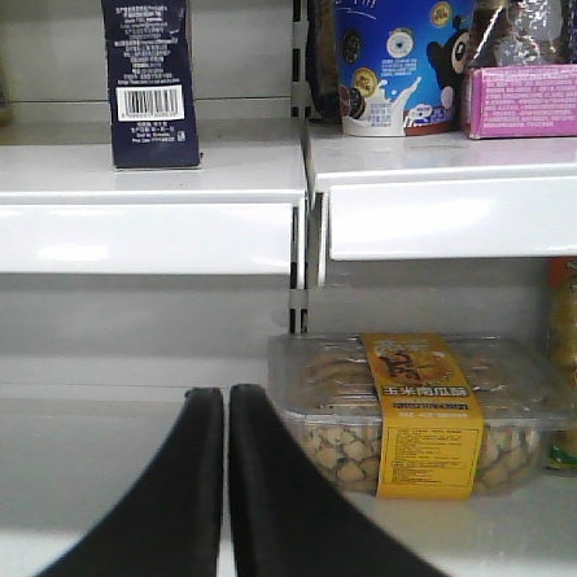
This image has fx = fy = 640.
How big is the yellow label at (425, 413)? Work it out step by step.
True span ≈ 14.9 cm
Edges: (418, 334), (434, 497)
Span in the image = √((434 - 418)² + (497 - 334)²) = 164 px
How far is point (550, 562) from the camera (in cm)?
45.2
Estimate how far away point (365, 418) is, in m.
0.483
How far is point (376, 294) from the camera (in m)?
0.619
